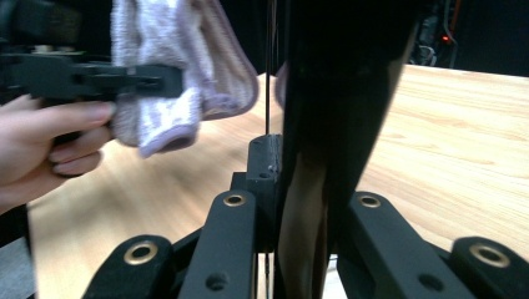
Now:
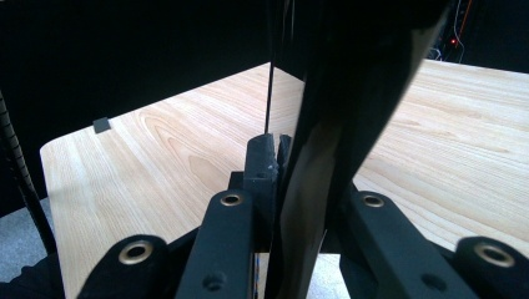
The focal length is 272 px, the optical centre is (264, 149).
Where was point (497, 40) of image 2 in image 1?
[489, 35]
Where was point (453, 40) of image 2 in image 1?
[445, 37]
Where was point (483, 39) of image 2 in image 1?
[475, 35]
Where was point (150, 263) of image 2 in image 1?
on the gripper
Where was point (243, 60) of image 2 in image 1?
hidden
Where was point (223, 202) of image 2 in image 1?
on the gripper
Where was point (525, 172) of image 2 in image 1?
[510, 186]
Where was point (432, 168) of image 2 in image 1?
[416, 186]
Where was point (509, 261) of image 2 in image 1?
on the gripper
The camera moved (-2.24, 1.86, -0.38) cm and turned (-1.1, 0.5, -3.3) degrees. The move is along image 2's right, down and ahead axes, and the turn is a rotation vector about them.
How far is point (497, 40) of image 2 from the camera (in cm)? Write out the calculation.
Match in image 1: (489, 35)
Lens distortion: small
With the camera's turn undone = (489, 35) rotated by (1.1, -0.5, 3.3) degrees = (493, 43)
Parallax in x = 493 - 497 = -4 px, too small to triangulate
Estimated depth ~ 139.0 cm
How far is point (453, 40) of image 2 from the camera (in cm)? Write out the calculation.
Match in image 1: (445, 37)
Lens distortion: small
With the camera's turn undone = (445, 37) rotated by (1.1, -0.5, 3.3) degrees = (449, 42)
Parallax in x = 449 - 453 = -4 px, too small to triangulate
Estimated depth ~ 160.6 cm
